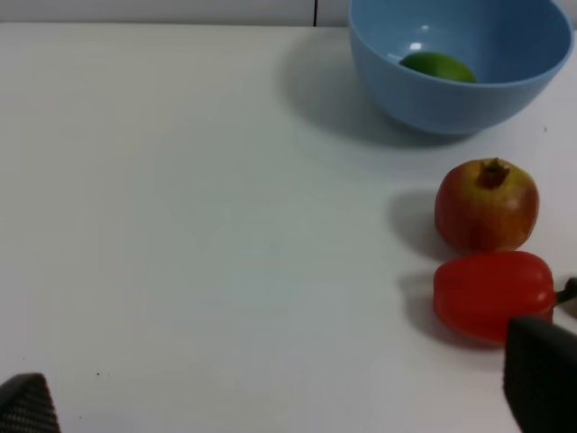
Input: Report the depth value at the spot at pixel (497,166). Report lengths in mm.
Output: Roughly 392 mm.
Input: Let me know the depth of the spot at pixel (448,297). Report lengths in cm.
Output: Roughly 36.9 cm.
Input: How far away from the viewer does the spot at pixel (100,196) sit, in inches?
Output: Roughly 18.0 in.
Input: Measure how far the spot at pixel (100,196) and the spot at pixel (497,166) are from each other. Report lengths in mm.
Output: Roughly 313 mm.
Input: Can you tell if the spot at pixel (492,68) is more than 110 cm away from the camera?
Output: No.
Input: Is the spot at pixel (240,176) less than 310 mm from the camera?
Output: No.
